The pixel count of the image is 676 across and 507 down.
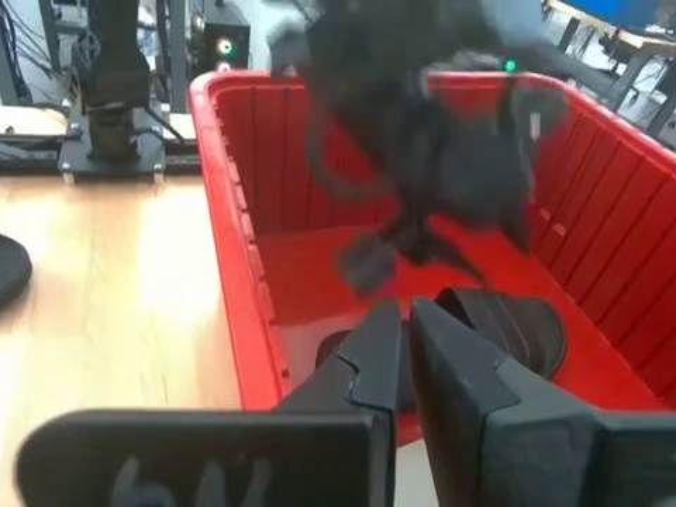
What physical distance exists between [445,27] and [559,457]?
210 millimetres

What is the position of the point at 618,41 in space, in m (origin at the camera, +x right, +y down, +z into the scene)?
(1.824, -1.377, 2.843)

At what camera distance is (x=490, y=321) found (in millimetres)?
433

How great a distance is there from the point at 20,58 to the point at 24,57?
0.041 m

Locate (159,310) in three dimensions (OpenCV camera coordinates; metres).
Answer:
(-0.183, 0.059, 0.480)

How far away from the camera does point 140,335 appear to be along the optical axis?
45.2cm

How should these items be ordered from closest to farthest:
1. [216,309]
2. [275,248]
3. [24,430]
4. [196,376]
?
[24,430]
[196,376]
[216,309]
[275,248]

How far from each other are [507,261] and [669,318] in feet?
0.661

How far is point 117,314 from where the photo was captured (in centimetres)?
46.6

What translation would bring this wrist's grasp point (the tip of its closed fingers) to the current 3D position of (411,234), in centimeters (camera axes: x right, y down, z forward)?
(3.4, -3.1, 19.8)

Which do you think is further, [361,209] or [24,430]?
[361,209]

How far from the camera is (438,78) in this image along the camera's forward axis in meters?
0.514

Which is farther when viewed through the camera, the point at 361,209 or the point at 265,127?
the point at 361,209

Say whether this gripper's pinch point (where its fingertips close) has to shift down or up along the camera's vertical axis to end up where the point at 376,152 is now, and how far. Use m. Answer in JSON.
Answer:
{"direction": "up", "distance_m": 0.080}

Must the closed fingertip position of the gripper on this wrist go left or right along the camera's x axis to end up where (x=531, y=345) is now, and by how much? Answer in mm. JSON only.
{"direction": "right", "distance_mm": 173}

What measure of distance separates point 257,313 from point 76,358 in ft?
0.917

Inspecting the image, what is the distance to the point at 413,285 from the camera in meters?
0.550

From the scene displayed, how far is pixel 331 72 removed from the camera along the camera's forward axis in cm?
25.8

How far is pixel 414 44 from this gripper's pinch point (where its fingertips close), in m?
0.169

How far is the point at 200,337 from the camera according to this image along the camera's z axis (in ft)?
1.521

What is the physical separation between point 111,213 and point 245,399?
46.2cm

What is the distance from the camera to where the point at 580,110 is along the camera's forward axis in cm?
51.8

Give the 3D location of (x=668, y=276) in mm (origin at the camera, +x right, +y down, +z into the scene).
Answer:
(334, 23, 443)

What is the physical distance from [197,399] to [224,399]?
2.3cm

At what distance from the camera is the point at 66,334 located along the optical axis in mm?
439

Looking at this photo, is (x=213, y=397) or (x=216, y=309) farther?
(x=216, y=309)

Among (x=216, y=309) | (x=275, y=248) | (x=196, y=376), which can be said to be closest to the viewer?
(x=196, y=376)
